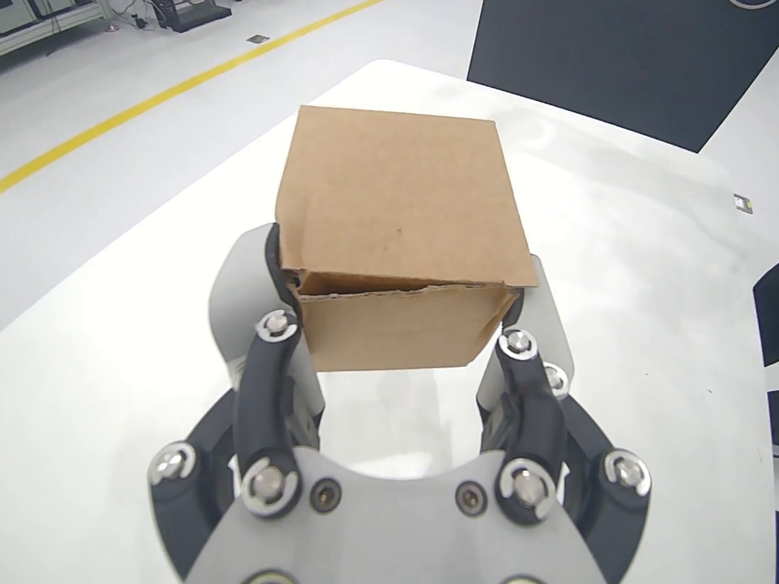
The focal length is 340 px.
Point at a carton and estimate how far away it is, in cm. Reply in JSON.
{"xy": [399, 212], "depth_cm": 11.1}
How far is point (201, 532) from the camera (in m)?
0.062
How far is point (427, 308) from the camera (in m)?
0.112
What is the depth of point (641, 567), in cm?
19.5
